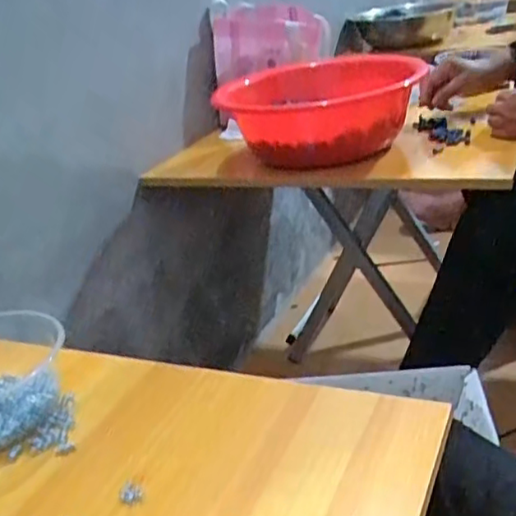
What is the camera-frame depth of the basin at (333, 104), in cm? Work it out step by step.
Edge pixels: (211, 102), (429, 67)
True size across the line of sight ≈ 35.8 cm
Apparent size = √((429 − 211)² + (102 − 67)²) = 221 px
Focal length ≈ 610 px
Depth = focal length × true size / apparent size = 610 × 35.8 / 221 = 98.8 cm
